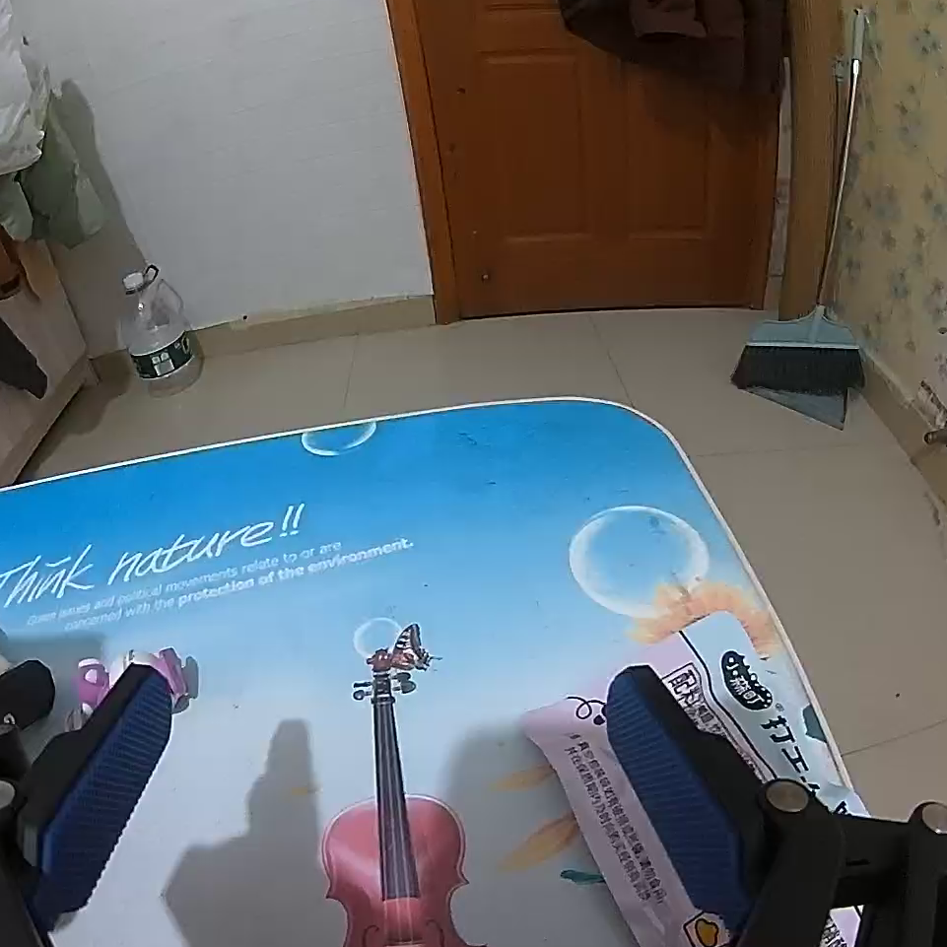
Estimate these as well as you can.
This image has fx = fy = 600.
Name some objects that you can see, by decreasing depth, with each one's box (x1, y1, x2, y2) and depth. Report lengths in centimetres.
1. clear plastic bottle: [118, 265, 203, 395], 140.8 cm
2. broom: [732, 9, 867, 398], 99.7 cm

